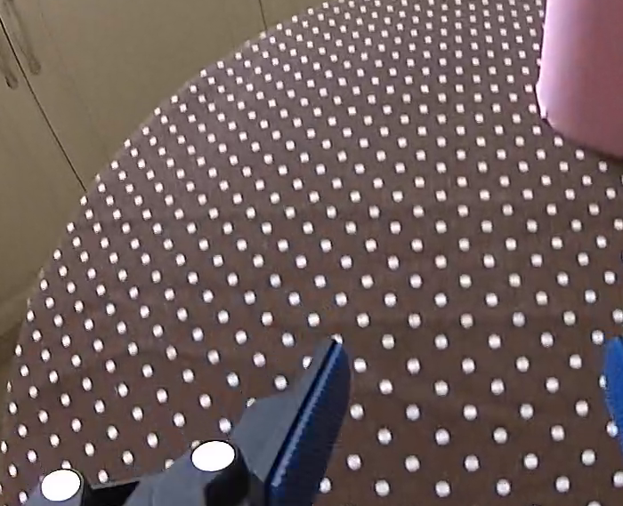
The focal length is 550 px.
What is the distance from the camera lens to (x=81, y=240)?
0.246 meters

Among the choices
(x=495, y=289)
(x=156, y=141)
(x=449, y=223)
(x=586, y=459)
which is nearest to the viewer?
(x=586, y=459)

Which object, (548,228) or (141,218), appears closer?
(548,228)

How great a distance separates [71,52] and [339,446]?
851mm

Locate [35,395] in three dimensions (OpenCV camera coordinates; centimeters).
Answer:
(-11.6, 5.7, 19.8)

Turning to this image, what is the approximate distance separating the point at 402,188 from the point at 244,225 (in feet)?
0.224

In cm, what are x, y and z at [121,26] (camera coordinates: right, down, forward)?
(-33.7, -35.5, 82.0)

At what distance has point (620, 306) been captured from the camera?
6.57 inches

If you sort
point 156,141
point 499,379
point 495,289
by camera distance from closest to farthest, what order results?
point 499,379
point 495,289
point 156,141

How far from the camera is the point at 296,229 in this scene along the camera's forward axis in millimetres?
221

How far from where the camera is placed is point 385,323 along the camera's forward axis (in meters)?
0.186

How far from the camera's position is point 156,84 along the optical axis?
36.26 inches

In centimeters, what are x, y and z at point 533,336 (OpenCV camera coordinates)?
(7.2, 2.9, 17.0)

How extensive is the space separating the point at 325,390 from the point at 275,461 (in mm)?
25

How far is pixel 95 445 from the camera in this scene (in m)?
0.180

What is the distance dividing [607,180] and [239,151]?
16.9 cm

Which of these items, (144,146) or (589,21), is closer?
(589,21)

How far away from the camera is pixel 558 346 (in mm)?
165

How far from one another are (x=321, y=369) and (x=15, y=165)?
954mm

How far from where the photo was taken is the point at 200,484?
0.076 metres

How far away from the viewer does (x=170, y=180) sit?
0.258 metres

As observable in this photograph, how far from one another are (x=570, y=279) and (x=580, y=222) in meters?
0.029

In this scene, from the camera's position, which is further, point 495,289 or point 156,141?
point 156,141
